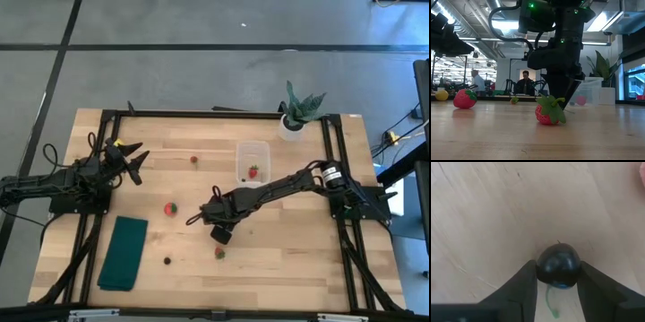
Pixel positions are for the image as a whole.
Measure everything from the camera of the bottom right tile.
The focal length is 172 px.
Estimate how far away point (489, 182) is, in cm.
9.7
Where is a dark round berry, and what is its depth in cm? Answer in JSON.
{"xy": [558, 265], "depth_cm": 9.5}
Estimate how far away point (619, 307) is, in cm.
5.7
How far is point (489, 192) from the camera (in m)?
0.098
